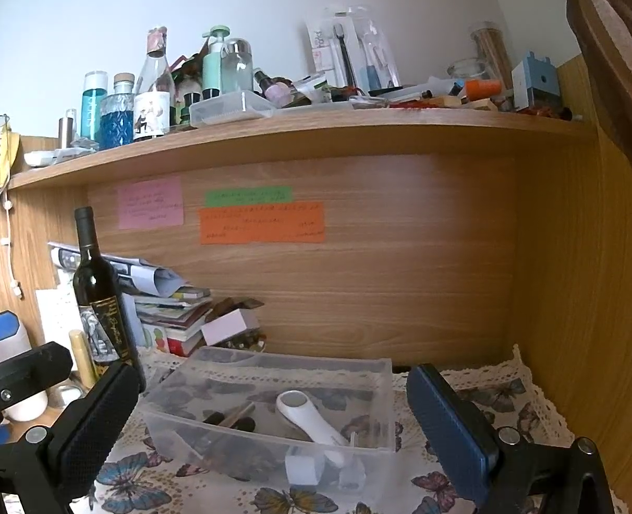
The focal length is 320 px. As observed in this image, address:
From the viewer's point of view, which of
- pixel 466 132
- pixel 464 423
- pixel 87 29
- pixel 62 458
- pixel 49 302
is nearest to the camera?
pixel 62 458

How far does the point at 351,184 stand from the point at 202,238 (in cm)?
25.8

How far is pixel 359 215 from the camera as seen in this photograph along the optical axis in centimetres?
47.9

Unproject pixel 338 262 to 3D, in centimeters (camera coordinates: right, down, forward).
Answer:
(3.4, 0.9, 49.6)

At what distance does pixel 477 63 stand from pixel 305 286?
1.429 ft

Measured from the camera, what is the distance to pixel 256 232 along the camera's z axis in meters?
0.50

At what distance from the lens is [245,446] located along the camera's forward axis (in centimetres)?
24.6

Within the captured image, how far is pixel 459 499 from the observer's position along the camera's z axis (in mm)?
222

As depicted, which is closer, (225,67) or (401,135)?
(401,135)

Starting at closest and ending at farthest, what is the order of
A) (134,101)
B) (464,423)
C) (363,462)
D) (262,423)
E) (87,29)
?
1. (464,423)
2. (363,462)
3. (134,101)
4. (262,423)
5. (87,29)

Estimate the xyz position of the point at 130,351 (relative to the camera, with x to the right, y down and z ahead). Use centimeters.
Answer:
(-26.5, 13.5, 39.4)

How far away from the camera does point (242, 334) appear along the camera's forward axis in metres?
0.48

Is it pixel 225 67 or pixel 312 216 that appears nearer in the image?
pixel 225 67

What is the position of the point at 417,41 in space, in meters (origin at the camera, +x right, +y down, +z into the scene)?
(0.178, -0.352, 0.425)

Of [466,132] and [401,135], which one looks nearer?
[466,132]

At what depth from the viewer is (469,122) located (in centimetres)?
23.8

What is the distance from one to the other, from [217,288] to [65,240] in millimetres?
310

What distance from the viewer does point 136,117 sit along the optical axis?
302 millimetres

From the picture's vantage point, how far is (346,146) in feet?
1.21

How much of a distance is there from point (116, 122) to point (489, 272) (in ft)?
1.86

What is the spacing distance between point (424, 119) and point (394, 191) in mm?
222

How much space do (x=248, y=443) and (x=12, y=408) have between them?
1.237ft

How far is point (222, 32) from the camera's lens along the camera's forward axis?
1.292 ft
